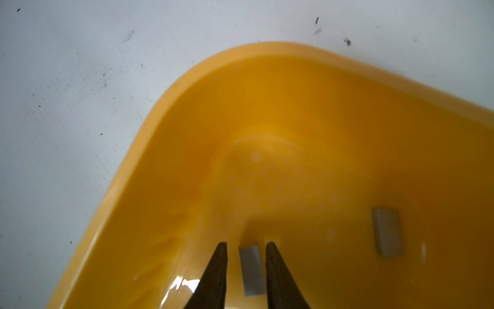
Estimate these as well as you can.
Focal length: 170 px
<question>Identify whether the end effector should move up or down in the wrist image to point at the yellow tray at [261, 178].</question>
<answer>Up.</answer>
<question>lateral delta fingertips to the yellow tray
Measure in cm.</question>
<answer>1.2 centimeters to the right.</answer>
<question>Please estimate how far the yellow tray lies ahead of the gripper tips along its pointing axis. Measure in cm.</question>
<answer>Roughly 3.4 centimeters.</answer>
